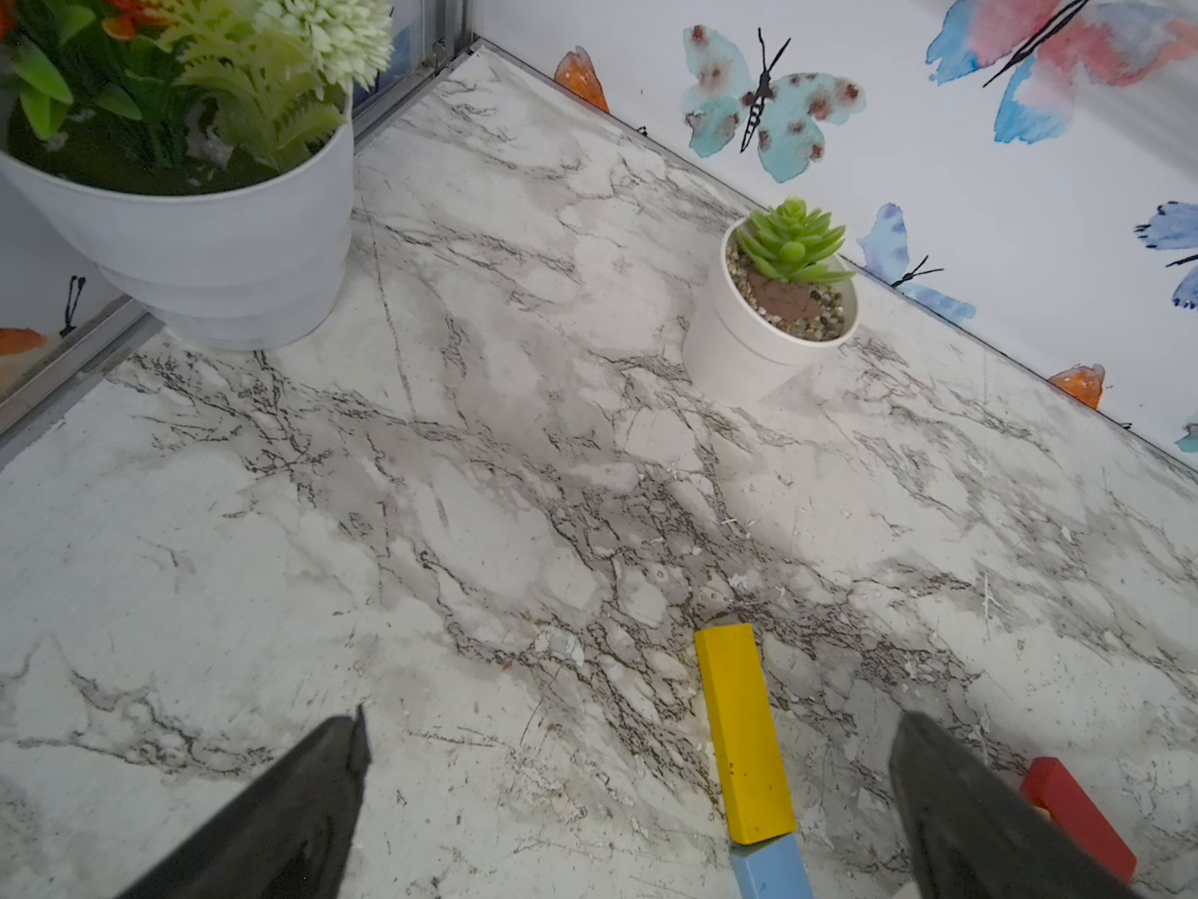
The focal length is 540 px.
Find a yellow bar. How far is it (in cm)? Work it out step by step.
Pixel: (756, 793)
Opposite edges: (713, 740), (774, 726)
Span in pixels = sqrt((774 - 713)**2 + (740 - 726)**2) = 63 px
Actual span ~ 3.2 cm
Depth = focal length * actual span / span in pixels = 540 * 3.2 / 63 = 27.4 cm
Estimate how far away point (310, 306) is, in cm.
28.2
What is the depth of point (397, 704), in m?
0.24
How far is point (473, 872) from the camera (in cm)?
22.8
